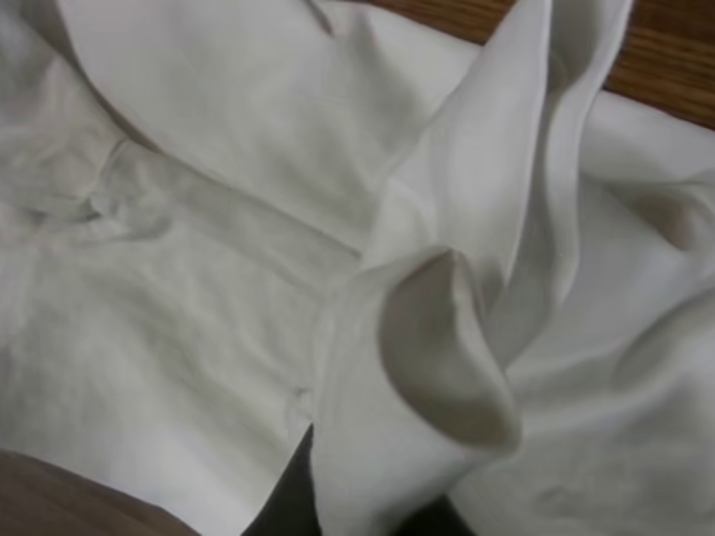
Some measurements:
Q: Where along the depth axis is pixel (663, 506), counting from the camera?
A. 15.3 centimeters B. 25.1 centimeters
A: A. 15.3 centimeters
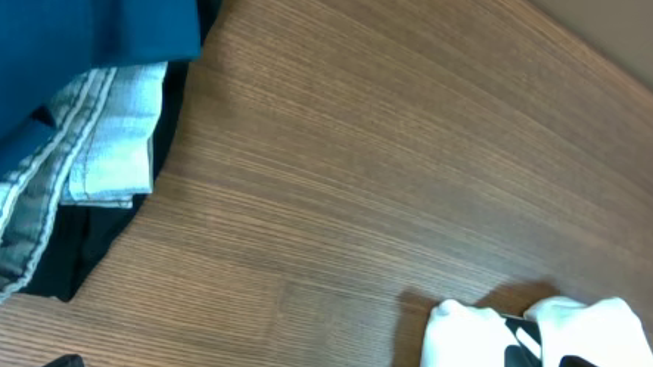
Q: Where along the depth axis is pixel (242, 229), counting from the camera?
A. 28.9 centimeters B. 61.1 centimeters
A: A. 28.9 centimeters
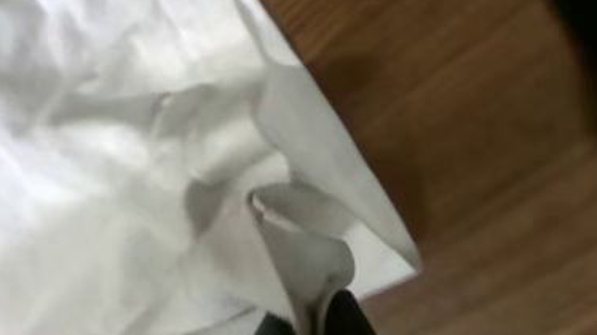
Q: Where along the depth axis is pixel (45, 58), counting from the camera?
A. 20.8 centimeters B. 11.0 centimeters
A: A. 20.8 centimeters
